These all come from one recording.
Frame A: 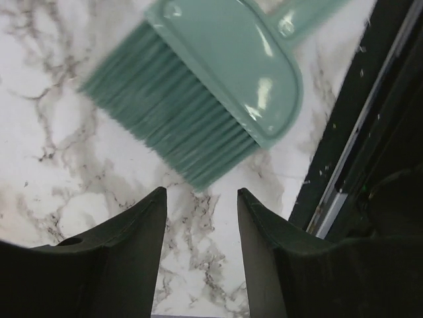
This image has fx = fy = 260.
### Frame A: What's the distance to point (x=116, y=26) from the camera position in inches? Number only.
6.1

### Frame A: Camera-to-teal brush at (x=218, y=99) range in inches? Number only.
7.0

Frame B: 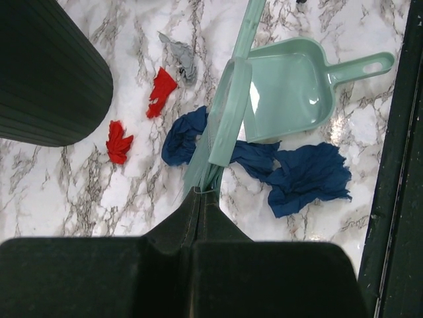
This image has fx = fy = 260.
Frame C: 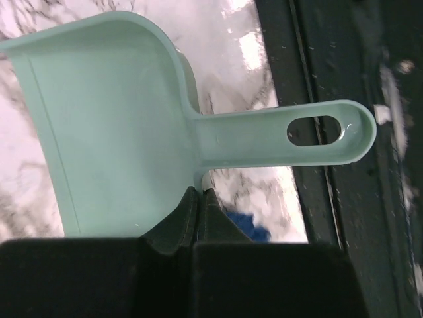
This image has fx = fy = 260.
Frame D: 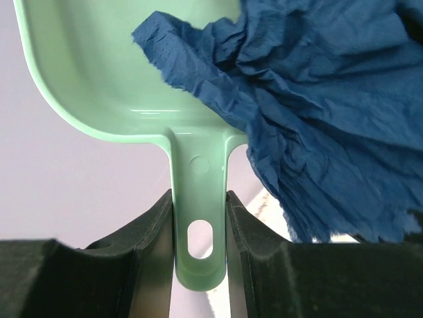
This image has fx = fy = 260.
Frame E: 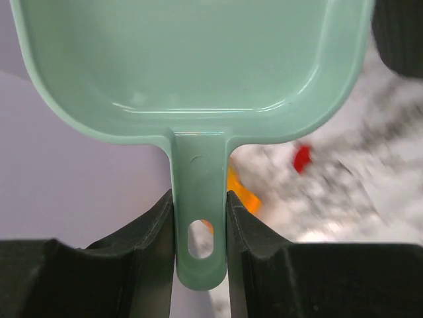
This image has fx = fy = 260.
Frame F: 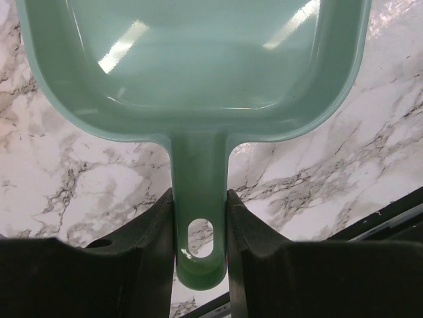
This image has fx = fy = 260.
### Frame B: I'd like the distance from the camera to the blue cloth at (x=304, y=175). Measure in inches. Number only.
13.9

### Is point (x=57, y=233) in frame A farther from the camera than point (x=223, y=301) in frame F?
no

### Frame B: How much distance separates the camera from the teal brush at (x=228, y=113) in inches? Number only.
4.6

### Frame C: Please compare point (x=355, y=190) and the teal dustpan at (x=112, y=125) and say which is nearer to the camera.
teal dustpan at (x=112, y=125)

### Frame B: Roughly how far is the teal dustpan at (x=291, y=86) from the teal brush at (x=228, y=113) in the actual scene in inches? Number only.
11.9

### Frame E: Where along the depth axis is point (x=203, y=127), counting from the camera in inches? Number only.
4.7

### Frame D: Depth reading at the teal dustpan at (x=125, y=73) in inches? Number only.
5.1

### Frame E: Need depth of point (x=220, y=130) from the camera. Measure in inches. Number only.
4.6

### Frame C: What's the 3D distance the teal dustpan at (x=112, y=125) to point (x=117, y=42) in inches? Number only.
2.2

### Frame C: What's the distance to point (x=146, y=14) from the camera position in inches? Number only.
8.0

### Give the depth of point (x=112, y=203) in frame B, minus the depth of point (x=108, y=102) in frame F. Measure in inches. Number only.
10.6

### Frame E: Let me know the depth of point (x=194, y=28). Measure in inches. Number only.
4.8

